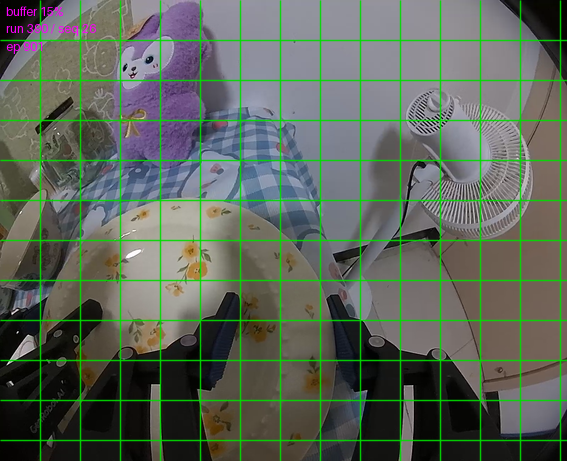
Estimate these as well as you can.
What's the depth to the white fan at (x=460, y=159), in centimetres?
23.6

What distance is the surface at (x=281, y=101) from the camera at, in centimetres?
31.1

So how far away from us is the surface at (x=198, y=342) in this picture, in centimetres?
7.4

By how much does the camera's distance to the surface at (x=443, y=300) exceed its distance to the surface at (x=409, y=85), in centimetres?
53.8

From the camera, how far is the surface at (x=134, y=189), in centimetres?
20.6

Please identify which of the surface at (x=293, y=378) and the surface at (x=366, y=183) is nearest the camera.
surface at (x=293, y=378)

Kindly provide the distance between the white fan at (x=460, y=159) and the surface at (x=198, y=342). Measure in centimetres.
39.0

